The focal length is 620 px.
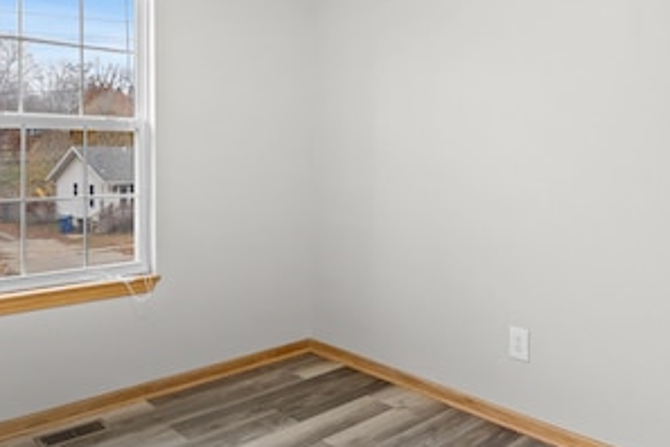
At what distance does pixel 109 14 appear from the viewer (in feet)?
9.47

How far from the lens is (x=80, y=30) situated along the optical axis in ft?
9.18

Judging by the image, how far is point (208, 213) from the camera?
3308 millimetres

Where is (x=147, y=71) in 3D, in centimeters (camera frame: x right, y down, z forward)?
(-95, -78, 303)

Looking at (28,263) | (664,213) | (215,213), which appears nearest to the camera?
(664,213)

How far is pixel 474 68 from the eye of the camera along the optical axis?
112 inches

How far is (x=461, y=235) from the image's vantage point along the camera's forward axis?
301 cm

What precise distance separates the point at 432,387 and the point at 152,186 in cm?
171

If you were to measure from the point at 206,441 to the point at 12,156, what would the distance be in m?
1.47

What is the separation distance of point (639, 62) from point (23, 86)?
2557mm

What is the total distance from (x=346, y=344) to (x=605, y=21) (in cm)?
220

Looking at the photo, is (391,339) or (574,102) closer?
(574,102)

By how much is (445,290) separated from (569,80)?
3.83ft

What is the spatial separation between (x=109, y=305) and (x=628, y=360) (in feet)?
7.37

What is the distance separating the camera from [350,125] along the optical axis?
349 cm

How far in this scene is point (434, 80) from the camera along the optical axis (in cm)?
303

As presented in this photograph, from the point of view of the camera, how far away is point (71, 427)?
281 cm

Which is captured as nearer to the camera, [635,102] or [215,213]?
[635,102]

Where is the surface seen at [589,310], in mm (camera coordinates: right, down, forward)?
(1012, 328, 2566)

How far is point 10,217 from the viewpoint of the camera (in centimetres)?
268

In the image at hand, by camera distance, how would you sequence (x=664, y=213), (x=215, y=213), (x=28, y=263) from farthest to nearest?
(x=215, y=213) → (x=28, y=263) → (x=664, y=213)

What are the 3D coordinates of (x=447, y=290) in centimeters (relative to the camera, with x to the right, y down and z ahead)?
(54, 30, 310)

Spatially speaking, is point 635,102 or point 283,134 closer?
point 635,102
